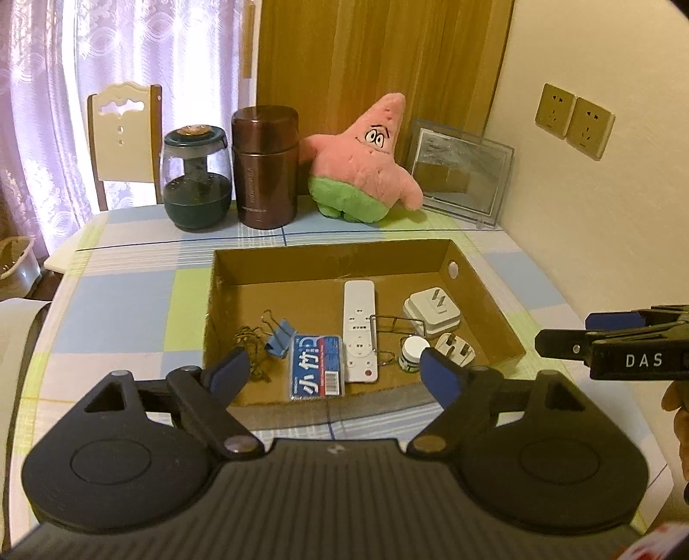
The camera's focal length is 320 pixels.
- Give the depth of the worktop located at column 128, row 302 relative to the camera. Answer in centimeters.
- About 37.5 centimeters from the camera.
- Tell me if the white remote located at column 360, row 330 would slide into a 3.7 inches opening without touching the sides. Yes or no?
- yes
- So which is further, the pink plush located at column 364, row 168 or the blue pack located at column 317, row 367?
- The pink plush is further.
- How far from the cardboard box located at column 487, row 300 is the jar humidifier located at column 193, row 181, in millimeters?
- Around 464 millimeters, point to point.
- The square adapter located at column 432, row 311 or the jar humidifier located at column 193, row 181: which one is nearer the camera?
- That would be the square adapter.
